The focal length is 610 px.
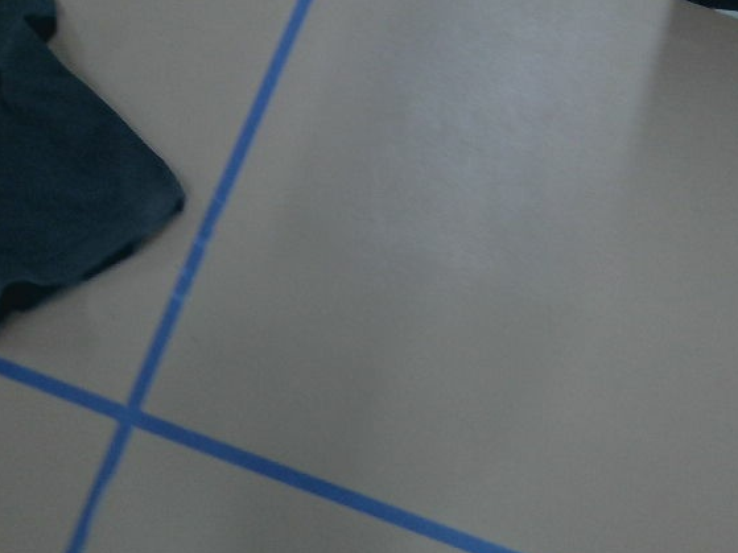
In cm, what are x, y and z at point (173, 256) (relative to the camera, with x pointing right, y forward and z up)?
(-12.7, 40.0, 1.3)

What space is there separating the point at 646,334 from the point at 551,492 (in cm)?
11.8

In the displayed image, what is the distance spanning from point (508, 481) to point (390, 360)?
4.06 inches

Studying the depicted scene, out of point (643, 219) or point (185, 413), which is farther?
point (643, 219)

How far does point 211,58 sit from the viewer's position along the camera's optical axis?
0.425 metres

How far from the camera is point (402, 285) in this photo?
39.7 cm

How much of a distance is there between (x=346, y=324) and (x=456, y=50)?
0.207 m

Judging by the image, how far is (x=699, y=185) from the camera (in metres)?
0.412

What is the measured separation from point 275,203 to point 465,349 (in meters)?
0.157

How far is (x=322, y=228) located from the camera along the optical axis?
40.3 centimetres

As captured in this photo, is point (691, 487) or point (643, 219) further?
point (643, 219)

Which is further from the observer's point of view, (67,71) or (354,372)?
(67,71)

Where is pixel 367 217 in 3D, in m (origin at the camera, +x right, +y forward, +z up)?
(-0.001, 0.405, 0.039)

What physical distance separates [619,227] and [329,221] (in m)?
0.194

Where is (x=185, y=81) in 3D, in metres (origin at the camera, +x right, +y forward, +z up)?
(-0.127, 0.422, 0.135)

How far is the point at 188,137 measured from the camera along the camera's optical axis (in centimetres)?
41.5

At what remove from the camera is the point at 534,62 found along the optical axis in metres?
0.427

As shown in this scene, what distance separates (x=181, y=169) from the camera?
1.348 ft

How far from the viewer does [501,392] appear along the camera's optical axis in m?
0.385

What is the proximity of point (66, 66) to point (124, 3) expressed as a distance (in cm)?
6.1

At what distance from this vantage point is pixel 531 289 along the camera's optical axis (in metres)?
0.398
